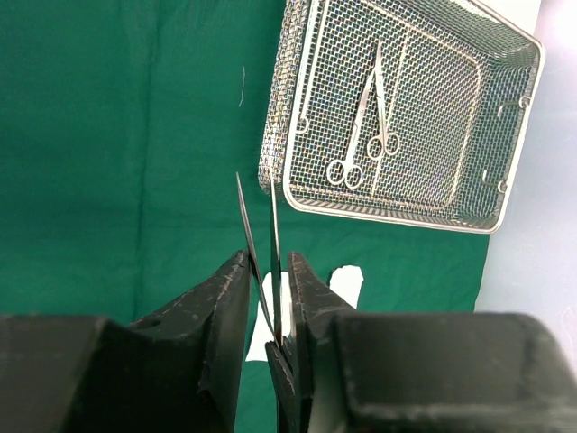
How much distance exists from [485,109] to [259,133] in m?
0.352

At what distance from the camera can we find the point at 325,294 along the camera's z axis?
0.096 meters

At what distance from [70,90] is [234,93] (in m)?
0.136

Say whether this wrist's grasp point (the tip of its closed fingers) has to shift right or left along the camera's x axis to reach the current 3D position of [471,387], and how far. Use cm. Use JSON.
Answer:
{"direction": "right", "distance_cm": 2.2}

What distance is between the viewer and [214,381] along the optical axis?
0.066 metres

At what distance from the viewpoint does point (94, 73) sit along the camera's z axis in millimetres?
277

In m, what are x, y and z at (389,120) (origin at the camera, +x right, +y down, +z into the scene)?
(0.131, -0.121, 0.430)

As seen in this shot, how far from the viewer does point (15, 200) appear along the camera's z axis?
27.0cm

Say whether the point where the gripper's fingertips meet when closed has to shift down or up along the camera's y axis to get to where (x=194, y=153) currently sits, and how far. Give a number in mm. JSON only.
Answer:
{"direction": "up", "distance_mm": 78}

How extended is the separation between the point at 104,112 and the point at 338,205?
23.5 centimetres

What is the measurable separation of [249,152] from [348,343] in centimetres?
33.3

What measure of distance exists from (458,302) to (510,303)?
100 mm

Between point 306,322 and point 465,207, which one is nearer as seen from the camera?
point 306,322

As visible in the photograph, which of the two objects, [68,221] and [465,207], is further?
[465,207]

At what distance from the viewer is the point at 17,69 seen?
0.834 feet

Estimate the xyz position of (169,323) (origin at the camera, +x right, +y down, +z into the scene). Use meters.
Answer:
(-0.023, 0.022, 0.074)

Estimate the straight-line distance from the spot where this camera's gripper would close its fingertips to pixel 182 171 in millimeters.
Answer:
206

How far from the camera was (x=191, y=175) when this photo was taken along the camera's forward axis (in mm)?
331

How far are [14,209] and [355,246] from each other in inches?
13.85

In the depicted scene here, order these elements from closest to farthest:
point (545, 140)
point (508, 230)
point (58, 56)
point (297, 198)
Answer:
point (58, 56), point (297, 198), point (545, 140), point (508, 230)

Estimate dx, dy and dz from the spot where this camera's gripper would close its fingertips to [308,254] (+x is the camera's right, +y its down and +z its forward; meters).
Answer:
(0.037, 0.024, 0.267)

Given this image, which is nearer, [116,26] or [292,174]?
[116,26]

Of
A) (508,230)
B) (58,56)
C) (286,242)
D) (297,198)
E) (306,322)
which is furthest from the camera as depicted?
(508,230)

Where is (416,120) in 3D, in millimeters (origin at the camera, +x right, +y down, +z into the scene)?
(172, -127, 451)

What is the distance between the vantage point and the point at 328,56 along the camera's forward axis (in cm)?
36.9

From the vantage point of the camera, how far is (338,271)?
17.37 inches

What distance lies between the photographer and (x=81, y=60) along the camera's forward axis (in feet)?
0.890
